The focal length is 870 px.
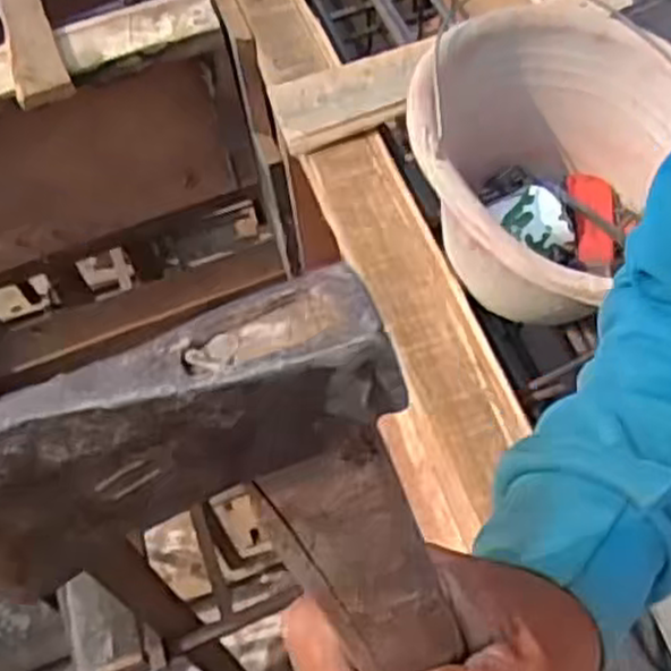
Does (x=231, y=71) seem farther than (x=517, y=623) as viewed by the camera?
Yes

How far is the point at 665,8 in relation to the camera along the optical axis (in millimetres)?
1289

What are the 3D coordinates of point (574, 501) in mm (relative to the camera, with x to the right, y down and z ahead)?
(91, 62, 338)

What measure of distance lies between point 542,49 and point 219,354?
2.033 feet

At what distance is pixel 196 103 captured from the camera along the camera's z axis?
43.62 inches

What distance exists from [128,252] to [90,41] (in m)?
0.346

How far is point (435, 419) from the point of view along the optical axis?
66.8 cm

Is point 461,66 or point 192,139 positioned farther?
point 192,139

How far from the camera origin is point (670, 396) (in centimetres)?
36.6

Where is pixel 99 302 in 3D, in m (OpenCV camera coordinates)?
(-0.325, -0.048, 1.205)

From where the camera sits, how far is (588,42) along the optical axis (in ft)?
2.282

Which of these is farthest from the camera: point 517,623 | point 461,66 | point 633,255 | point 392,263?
point 392,263

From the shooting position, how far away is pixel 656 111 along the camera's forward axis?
69.5cm

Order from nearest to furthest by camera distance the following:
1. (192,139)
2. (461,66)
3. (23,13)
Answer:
(461,66) → (23,13) → (192,139)

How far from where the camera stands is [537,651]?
0.279 m

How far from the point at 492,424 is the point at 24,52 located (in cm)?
59.3

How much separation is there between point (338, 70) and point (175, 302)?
20.32 inches

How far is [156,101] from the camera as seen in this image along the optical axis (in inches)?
42.97

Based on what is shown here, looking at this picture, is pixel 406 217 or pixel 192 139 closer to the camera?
pixel 406 217

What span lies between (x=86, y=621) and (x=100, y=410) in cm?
217.8

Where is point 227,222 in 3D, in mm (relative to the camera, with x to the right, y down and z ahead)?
(-148, -155, 1181)

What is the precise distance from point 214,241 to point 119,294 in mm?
150

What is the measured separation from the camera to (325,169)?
0.790m
